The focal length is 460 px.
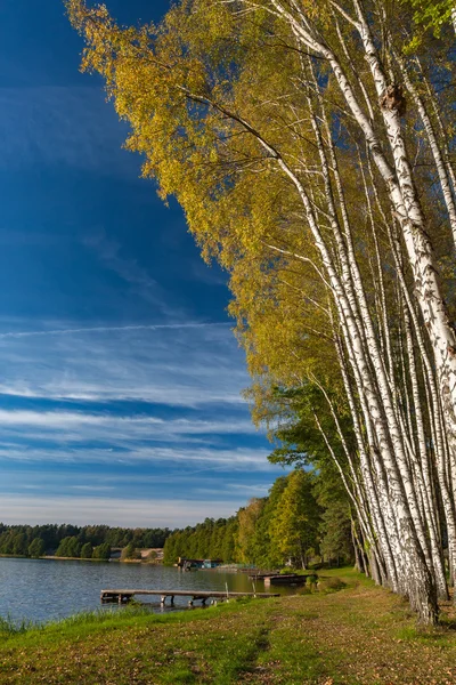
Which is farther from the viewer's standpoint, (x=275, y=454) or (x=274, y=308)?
(x=275, y=454)

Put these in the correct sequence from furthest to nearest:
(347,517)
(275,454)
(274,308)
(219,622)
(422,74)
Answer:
(347,517), (275,454), (274,308), (219,622), (422,74)

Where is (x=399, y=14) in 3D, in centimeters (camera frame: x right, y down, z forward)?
(315, -601, 840)

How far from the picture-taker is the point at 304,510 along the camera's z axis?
1752 inches

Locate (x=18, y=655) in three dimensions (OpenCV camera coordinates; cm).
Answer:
(-329, 492, 720)

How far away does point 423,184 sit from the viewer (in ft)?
36.1

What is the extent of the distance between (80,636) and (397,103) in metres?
10.6

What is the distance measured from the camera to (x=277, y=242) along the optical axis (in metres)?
11.9

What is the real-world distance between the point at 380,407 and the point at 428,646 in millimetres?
3423

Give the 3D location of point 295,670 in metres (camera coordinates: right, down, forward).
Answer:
(0.83, 4.00, 5.58)

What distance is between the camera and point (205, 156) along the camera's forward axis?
29.9ft

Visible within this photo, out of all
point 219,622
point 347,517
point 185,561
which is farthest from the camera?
point 185,561

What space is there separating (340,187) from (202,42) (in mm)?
4021

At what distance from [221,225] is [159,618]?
34.9 ft

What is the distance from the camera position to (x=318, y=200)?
37.7 ft

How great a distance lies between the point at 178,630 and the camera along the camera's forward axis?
9.10 metres

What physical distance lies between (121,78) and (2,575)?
50322mm

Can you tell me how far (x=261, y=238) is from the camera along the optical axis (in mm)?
10398

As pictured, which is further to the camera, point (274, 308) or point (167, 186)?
point (274, 308)

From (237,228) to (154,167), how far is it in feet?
6.77

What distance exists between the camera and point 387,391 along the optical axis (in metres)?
7.70

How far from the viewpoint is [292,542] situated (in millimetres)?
44812

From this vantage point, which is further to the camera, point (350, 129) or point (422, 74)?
point (350, 129)
